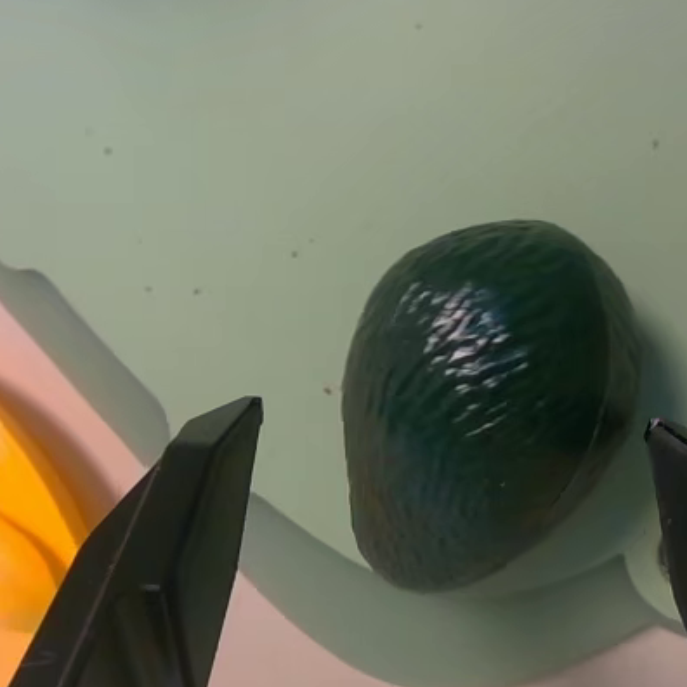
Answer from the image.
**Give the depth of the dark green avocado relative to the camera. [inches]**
4.4 inches

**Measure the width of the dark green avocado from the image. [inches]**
2.1 inches

